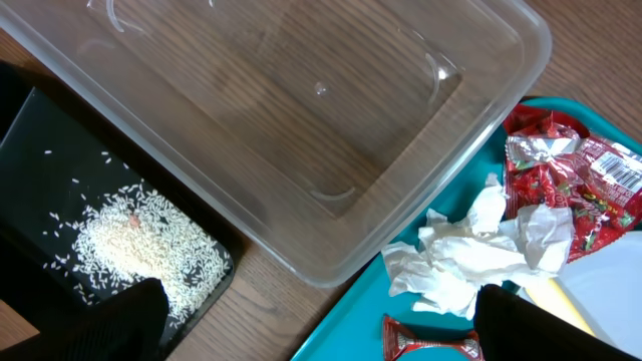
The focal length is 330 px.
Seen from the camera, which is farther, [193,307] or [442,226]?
[193,307]

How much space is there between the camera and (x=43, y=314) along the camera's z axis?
0.302 metres

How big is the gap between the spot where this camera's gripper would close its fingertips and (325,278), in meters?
0.096

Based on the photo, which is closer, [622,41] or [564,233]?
[564,233]

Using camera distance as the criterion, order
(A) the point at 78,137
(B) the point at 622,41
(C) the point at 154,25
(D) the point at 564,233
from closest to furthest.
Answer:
(D) the point at 564,233, (B) the point at 622,41, (C) the point at 154,25, (A) the point at 78,137

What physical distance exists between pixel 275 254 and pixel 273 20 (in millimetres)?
189

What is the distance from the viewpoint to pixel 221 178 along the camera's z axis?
0.960 feet

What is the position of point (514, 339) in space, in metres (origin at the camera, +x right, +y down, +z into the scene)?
(0.047, 0.038, 0.078)

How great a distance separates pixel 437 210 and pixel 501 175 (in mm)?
56

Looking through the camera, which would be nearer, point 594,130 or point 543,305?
point 594,130

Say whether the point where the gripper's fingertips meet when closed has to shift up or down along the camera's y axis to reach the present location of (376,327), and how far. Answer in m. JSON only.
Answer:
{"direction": "down", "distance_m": 0.098}

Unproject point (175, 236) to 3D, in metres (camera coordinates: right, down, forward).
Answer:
(-0.137, 0.051, 0.303)

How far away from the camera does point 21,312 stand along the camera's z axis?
0.292 metres

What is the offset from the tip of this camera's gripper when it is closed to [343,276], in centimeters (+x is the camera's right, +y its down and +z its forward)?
(1.4, 2.1, 9.3)

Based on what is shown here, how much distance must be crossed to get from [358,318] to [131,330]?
0.244 m

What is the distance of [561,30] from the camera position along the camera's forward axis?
239 mm

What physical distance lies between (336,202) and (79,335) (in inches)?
9.00

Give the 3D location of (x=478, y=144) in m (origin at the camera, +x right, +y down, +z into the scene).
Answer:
(0.082, -0.019, 0.169)

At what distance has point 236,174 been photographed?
29.0 cm

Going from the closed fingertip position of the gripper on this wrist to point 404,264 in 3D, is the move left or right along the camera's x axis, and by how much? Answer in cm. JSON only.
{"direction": "right", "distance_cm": 6.0}

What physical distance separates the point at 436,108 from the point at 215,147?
0.190 metres

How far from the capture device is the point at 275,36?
0.872ft

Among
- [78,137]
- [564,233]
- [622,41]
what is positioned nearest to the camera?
[564,233]

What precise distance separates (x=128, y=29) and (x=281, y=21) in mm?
136

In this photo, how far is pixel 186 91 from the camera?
0.283 metres

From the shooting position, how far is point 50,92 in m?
0.297

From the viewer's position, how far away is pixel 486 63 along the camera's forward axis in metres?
0.248
